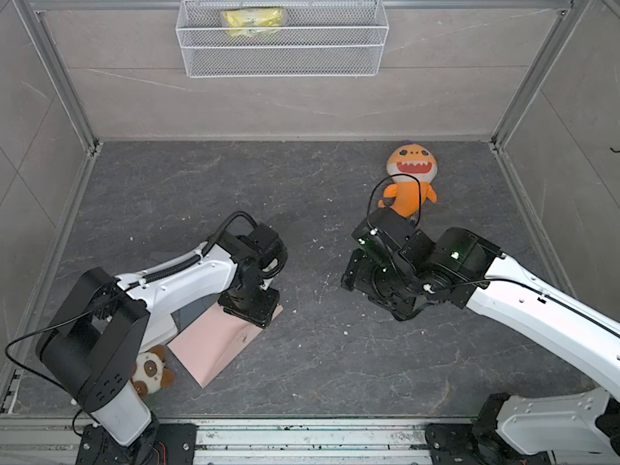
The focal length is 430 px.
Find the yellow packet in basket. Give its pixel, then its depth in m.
(255, 23), 0.853 m
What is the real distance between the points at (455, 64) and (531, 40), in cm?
17.2
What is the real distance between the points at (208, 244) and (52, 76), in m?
0.72
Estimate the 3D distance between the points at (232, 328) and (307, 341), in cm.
15.5
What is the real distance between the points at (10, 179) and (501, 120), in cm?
125.4
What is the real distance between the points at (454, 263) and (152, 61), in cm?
86.3
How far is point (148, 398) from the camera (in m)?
0.80
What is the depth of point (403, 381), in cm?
82.4
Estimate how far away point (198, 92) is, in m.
1.15
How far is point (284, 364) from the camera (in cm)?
84.6
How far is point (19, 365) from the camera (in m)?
0.47
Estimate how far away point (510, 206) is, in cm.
110.2
